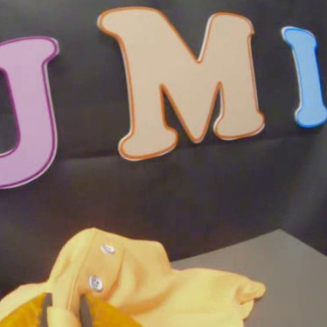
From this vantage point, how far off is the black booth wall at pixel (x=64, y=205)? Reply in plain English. The camera is 51.3 cm from the black booth wall at pixel (x=64, y=205).
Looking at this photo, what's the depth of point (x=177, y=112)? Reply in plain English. Roughly 50.8 cm.
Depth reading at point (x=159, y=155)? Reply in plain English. It's roughly 53.3 cm from the lens.
